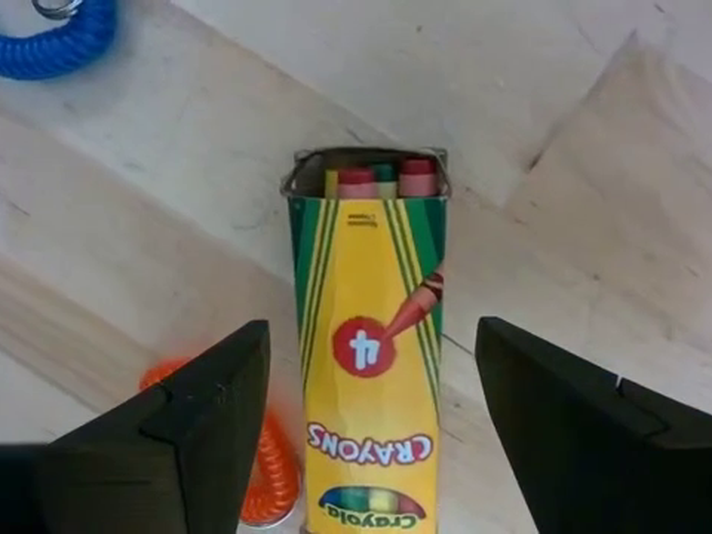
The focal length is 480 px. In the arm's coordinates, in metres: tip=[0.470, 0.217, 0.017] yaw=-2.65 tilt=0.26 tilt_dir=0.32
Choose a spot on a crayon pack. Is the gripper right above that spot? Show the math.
Crayon pack: at (368, 356)
Spot straight below the gripper: (385, 344)
Offset right in the image ≈ -0.004 m
Offset up in the image ≈ -0.003 m
Image right, in the arm's axes = (cos(yaw), sin(yaw)) = (cos(-2.65), sin(-2.65)) = (-0.882, -0.472)
Image up, in the arm's axes = (-sin(yaw), cos(yaw)) = (0.472, -0.882)
Move = offset right · image right + offset up · image up = -0.004 · (-0.882, -0.472) + (-0.003) · (0.472, -0.882) = (0.002, 0.005) m
New position = tip + move = (0.470, 0.217) + (0.002, 0.005) = (0.472, 0.222) m
Length of the move = √(0.002² + 0.005²) = 0.005 m
Lined up (within 0.02 m)? 0.005 < 0.02, so yes
